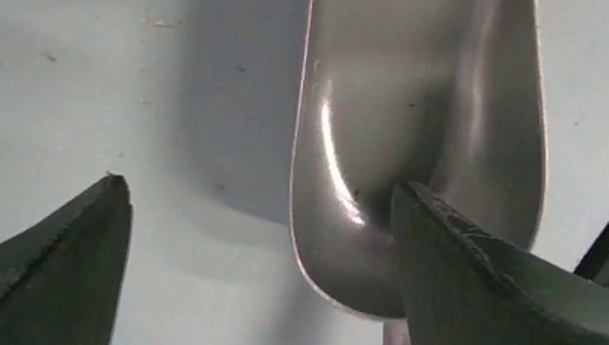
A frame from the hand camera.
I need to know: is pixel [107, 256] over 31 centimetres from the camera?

No

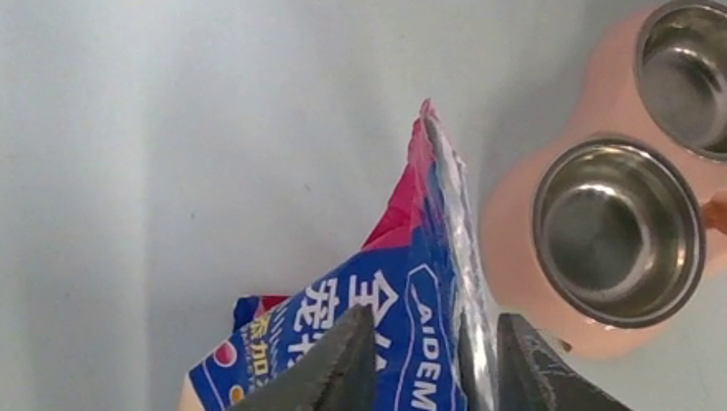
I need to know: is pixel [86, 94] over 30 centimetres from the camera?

Yes

